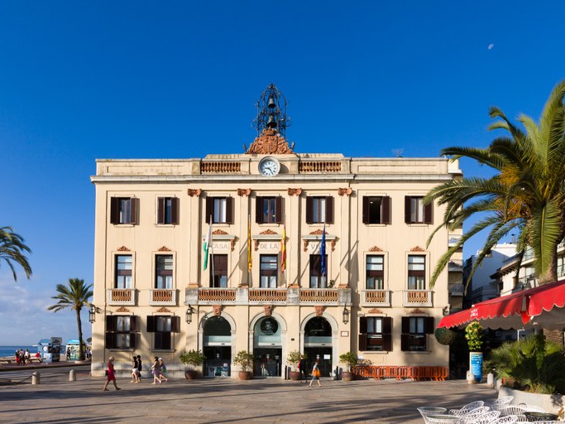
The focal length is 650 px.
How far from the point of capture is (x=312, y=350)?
39.0 metres

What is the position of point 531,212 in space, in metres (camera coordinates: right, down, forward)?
(8.40, 0.01, 21.71)

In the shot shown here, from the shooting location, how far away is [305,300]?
38677 millimetres

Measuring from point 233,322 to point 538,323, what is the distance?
2407 centimetres

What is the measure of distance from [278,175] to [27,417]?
73.0ft

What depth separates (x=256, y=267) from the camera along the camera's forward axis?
39.4 m

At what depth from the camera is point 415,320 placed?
127 feet

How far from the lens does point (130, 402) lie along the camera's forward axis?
25.6 meters

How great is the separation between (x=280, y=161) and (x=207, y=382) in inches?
546

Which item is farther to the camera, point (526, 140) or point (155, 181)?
point (155, 181)

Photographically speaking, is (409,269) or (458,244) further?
(409,269)

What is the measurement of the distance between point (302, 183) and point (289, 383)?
1205cm

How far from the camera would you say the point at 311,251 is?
39.4 m

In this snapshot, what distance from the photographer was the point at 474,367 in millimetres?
36317

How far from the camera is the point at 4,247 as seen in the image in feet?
161

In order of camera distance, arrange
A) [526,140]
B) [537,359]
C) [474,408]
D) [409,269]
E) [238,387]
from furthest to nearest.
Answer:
[409,269], [238,387], [526,140], [537,359], [474,408]

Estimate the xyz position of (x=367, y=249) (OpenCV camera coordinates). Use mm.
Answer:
(5179, 2288, 39208)

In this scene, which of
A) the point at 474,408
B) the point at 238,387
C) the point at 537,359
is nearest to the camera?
the point at 474,408

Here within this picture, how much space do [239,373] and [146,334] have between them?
6.38 meters

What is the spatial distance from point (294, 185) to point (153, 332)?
12394mm

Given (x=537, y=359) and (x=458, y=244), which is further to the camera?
(x=458, y=244)

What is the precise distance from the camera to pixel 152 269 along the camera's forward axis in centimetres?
3969

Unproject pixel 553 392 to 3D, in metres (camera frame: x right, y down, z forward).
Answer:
(7.54, 5.02, 17.88)
